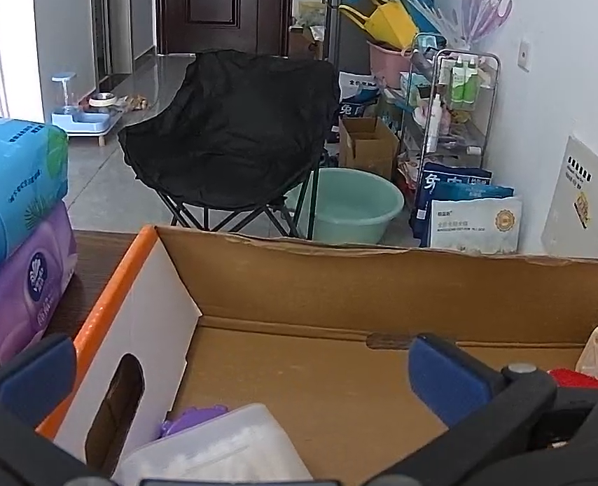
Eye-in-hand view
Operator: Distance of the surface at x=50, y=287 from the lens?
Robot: 29.9cm
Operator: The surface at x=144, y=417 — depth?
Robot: 22.8cm
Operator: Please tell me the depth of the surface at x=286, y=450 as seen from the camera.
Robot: 18.6cm
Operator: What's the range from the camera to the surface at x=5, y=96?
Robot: 222.4cm
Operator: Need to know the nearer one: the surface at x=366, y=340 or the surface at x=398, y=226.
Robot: The surface at x=366, y=340
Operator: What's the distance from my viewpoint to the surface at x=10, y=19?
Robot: 202.8cm
